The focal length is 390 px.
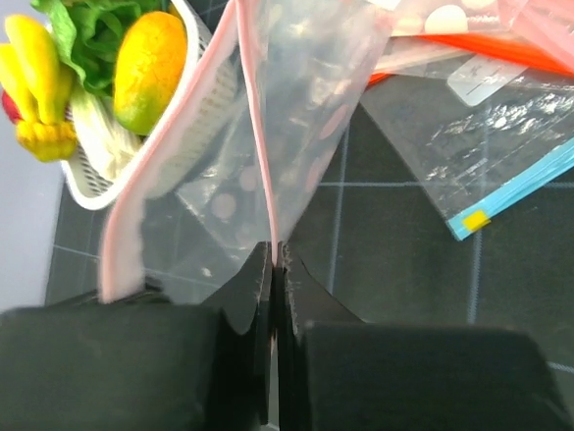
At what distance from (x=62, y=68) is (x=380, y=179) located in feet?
1.143

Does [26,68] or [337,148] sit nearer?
[337,148]

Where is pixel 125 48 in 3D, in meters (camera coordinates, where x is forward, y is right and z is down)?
(0.322, -0.139, -0.143)

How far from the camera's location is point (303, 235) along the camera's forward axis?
34.0 centimetres

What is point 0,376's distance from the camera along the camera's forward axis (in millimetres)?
30

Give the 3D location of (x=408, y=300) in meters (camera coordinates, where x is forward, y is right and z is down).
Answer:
(0.280, 0.088, 0.062)

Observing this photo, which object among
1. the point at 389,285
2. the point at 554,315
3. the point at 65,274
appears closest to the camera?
the point at 554,315

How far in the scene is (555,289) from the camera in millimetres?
229

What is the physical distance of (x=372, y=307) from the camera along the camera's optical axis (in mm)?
295

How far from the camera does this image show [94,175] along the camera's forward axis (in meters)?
0.451

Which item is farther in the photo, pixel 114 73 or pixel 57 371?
pixel 114 73

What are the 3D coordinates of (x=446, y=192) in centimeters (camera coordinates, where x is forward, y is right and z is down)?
(26.9, 11.2, -1.6)

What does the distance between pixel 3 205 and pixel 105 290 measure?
625mm

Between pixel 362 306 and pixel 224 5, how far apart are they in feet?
1.208

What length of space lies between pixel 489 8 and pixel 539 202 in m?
0.126

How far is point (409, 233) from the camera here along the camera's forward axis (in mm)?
285

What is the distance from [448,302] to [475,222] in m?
0.058

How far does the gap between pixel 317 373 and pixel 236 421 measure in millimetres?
33

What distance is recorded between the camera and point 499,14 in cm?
23.4

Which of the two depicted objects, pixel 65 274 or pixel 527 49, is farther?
pixel 65 274

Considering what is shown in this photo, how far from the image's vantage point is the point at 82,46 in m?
0.348

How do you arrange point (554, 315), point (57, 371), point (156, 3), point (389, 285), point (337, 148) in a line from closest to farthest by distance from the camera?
point (57, 371), point (554, 315), point (389, 285), point (337, 148), point (156, 3)

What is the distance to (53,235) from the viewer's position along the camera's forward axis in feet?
2.081
